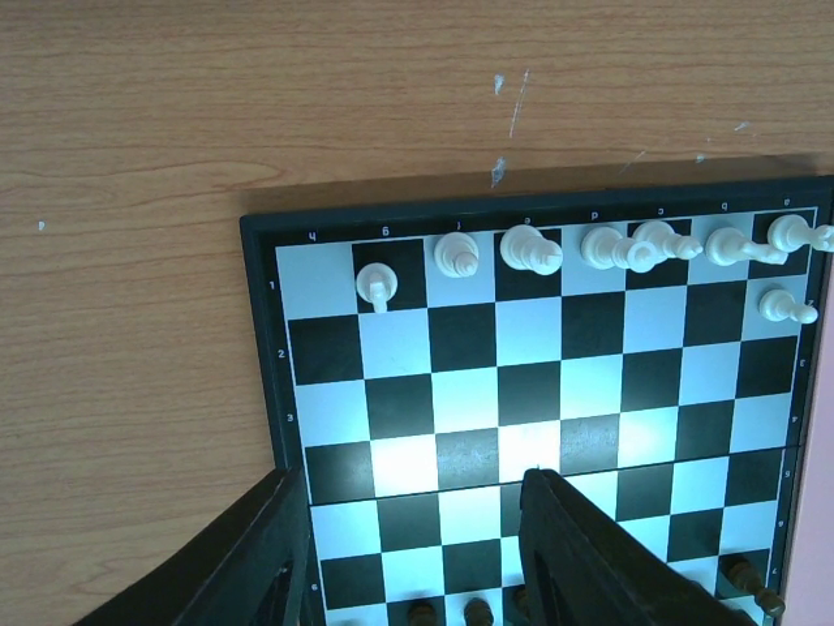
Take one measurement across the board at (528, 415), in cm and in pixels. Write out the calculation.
Actual span: about 27.7 cm
Edges: (272, 431), (806, 399)
Span in the image = sqrt((806 - 272)^2 + (431 - 399)^2) = 535 px
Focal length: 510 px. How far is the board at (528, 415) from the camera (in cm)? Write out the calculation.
Distance from the camera = focal length * actual span / span in the image = 510 * 27.7 / 535 = 26.4 cm
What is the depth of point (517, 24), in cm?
22.3
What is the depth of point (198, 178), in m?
0.225
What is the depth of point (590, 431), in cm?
25.6
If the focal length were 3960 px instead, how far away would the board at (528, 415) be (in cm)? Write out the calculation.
Distance from the camera = focal length * actual span / span in the image = 3960 * 27.7 / 535 = 205.0 cm
